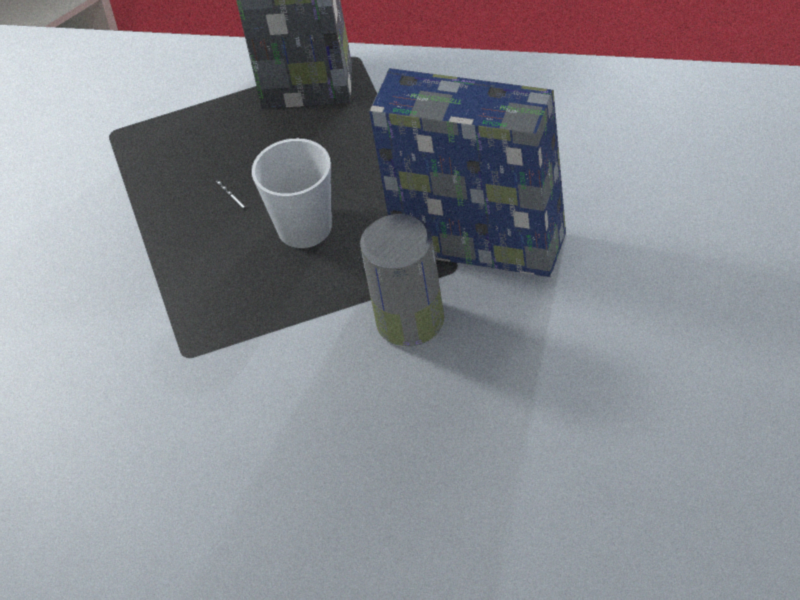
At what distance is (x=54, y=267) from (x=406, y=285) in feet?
1.327

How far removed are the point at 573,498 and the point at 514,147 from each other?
1.055 feet

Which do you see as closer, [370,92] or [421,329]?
[421,329]

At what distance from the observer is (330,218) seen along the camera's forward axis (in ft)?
6.915

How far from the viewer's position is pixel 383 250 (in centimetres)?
192.9

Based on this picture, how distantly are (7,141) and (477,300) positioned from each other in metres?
0.569

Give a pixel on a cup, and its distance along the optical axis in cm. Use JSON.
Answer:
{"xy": [296, 190], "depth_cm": 212.4}

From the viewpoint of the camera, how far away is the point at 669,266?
2.037 meters

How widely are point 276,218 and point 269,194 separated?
4.2cm

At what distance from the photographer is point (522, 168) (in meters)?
1.937

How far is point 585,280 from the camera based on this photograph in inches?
80.24

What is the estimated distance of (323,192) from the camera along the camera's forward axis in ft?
6.751

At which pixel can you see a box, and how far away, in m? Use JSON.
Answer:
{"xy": [473, 167], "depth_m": 1.957}

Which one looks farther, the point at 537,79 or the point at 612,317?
the point at 537,79

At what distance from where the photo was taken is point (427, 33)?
11.783ft

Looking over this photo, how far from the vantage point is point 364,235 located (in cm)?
194.5

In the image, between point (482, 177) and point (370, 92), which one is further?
point (370, 92)

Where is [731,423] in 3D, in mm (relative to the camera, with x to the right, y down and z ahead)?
(299, 111, 1907)

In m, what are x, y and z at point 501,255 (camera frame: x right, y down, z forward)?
(0.098, -0.043, 2.042)
